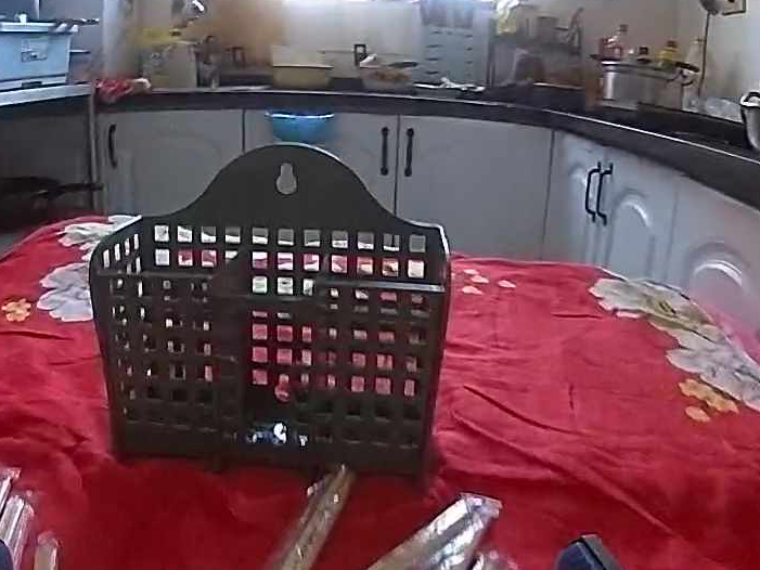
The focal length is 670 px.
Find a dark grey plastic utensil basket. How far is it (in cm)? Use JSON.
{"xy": [275, 351], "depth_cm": 33.0}
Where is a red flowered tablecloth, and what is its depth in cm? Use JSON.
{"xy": [671, 449], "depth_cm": 33.2}
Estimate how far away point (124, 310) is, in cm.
33.3
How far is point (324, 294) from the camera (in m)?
0.308
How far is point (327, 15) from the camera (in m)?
2.045
